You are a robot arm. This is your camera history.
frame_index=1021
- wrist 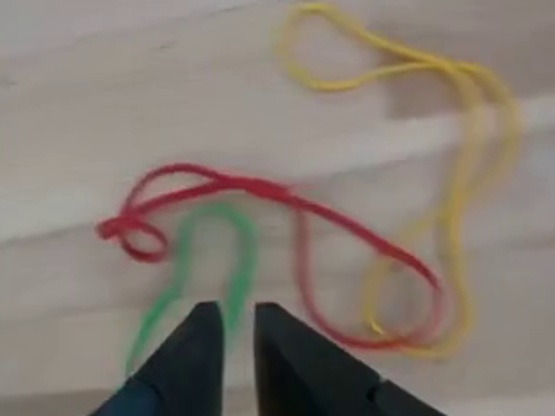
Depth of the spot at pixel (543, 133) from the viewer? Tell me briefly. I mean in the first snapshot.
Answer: About 20.1 cm.
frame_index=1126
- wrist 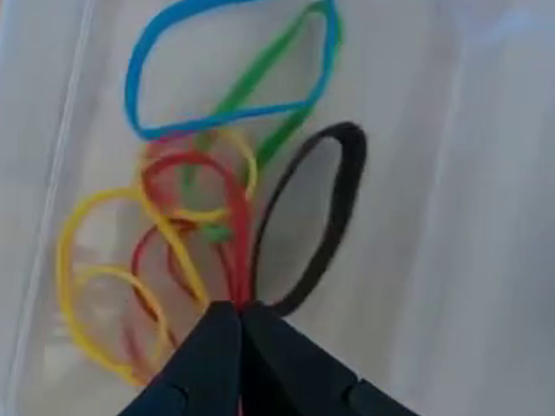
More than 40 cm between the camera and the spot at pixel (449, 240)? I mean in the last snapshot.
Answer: No
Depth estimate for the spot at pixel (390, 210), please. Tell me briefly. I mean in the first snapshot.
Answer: 19.7 cm.
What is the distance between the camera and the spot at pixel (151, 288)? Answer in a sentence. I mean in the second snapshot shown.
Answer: I'd estimate 17.2 cm.
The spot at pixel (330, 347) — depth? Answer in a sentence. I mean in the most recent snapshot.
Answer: The camera is 18.4 cm from the spot at pixel (330, 347).
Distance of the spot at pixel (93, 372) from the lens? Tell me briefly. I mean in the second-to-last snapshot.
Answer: 18.8 cm or so.
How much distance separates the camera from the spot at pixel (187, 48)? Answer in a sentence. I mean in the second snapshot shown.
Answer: The depth is 17.5 cm.
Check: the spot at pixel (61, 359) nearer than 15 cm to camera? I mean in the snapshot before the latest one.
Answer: No
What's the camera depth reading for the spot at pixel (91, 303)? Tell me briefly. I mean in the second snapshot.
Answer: 16.9 cm.
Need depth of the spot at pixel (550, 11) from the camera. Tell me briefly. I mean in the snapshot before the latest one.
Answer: About 20.1 cm.
